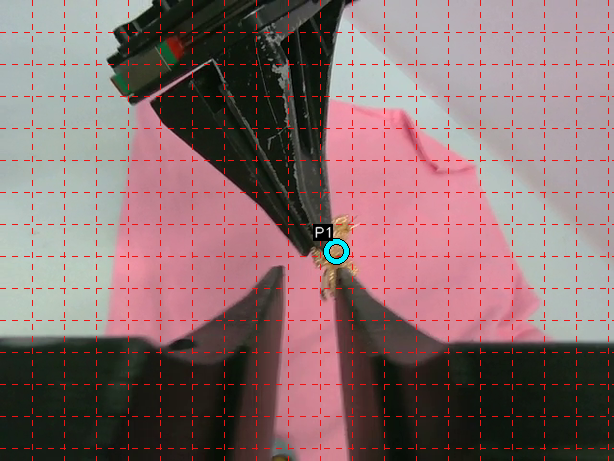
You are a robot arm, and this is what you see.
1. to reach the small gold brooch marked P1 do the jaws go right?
Yes.
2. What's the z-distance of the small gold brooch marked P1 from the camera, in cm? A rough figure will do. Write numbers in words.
Sixteen centimetres.
